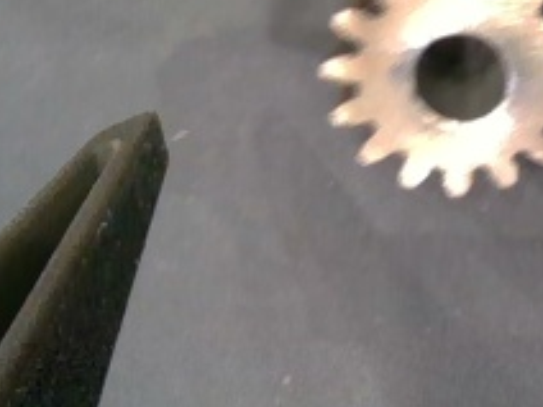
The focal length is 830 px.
1. Is it the smaller gear at pixel (x=462, y=70) or the spot at (x=129, y=21) that's closer to the camera?
smaller gear at pixel (x=462, y=70)
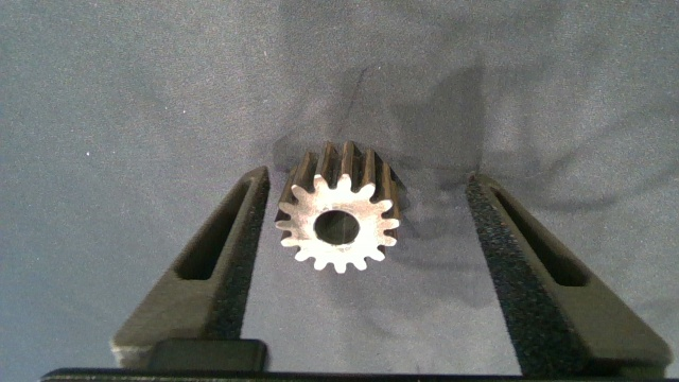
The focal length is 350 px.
2. Is it the spot at (x=497, y=360) or the spot at (x=12, y=186) that's closer to the camera?
spot at (x=12, y=186)
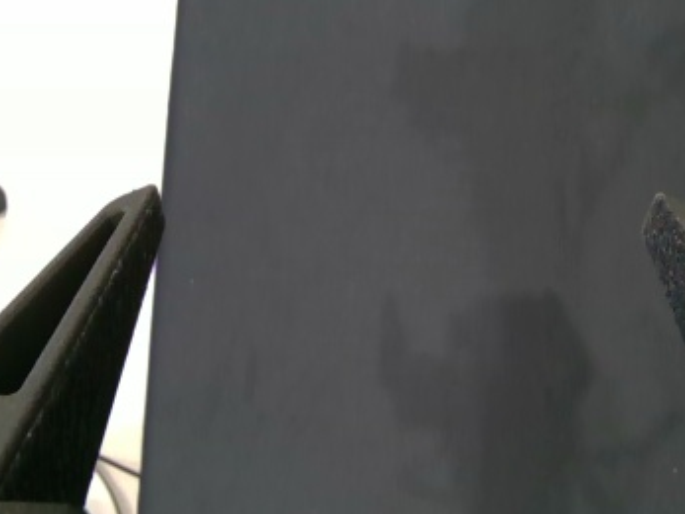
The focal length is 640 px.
3. Is it the spot at (x=666, y=337) or the spot at (x=237, y=400) that's closer to the camera?
spot at (x=666, y=337)
